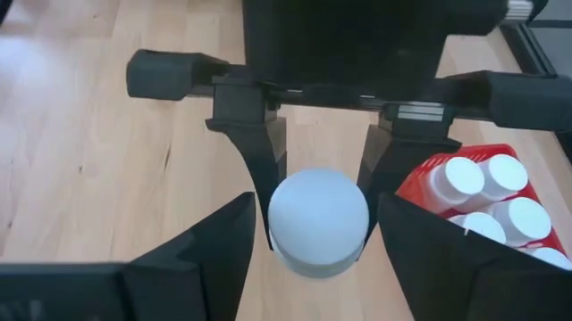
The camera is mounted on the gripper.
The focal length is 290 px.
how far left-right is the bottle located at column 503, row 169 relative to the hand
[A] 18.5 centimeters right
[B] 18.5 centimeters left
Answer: [A]
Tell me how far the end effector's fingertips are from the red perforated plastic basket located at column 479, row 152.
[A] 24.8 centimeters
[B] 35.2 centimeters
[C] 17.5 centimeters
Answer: [A]
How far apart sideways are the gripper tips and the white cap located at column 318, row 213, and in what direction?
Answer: 0.1 centimeters right
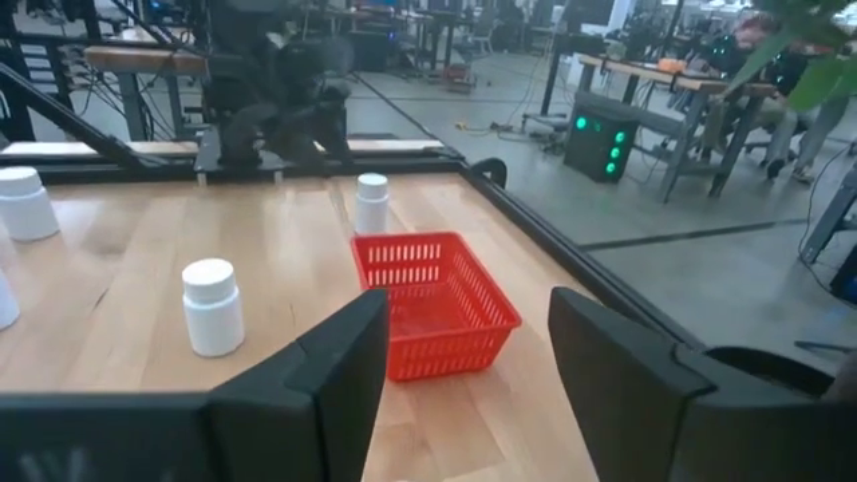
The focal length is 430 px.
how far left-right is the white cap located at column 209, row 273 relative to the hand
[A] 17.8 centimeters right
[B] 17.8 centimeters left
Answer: [B]
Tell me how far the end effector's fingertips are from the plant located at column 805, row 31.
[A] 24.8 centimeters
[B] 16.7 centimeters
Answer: [B]
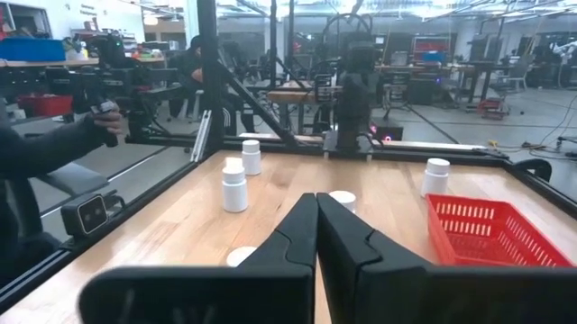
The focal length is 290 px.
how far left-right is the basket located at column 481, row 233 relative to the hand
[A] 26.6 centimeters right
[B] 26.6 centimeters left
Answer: [A]
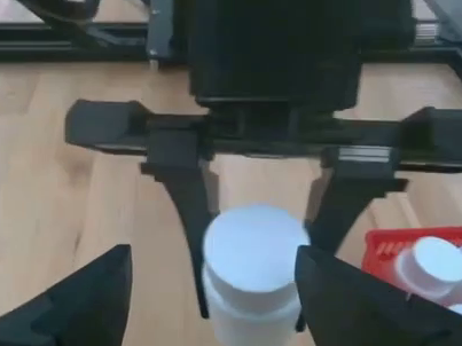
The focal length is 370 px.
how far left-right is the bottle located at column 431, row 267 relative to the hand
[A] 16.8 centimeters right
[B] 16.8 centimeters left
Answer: [A]
